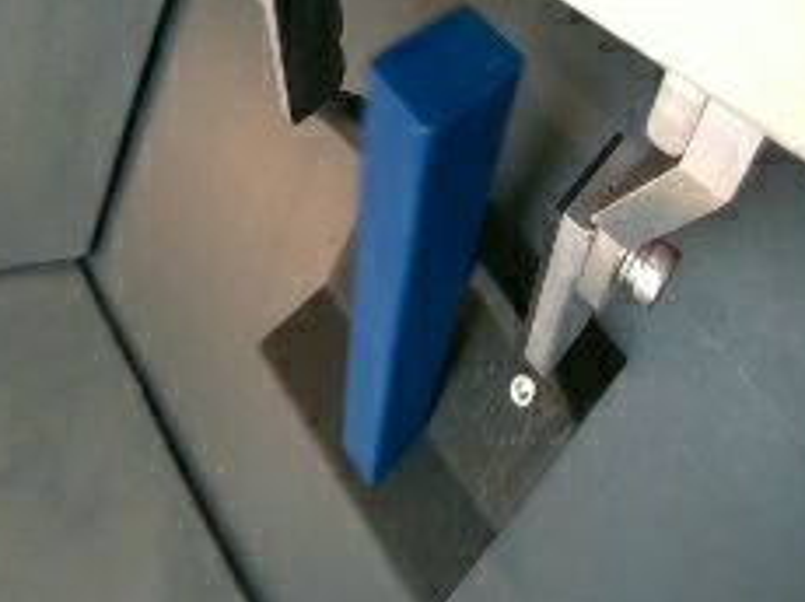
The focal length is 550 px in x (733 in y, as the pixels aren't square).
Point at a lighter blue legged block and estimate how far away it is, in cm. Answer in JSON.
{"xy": [442, 96], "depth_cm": 11.5}
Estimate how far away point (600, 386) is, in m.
0.18
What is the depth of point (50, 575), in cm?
32.4
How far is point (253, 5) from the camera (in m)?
0.29
